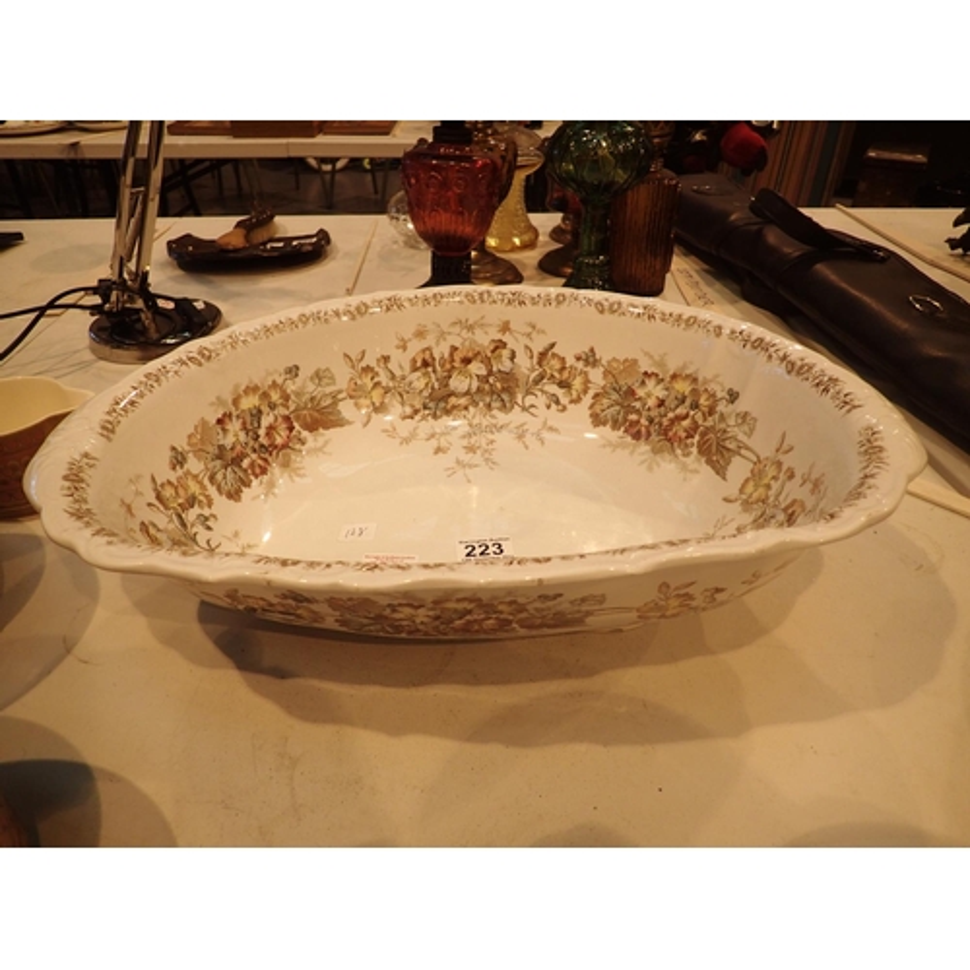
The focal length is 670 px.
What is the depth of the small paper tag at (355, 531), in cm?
54.9
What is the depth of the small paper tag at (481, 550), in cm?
53.6
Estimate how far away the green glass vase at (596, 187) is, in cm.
81.1
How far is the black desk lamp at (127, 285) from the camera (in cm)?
80.4
